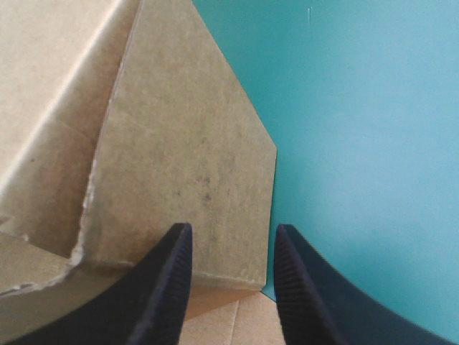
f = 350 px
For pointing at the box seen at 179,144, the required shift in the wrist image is up.
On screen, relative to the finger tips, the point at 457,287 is lower.
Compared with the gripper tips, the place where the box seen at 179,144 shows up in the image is higher.
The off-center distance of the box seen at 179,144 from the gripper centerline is 20 millimeters left.
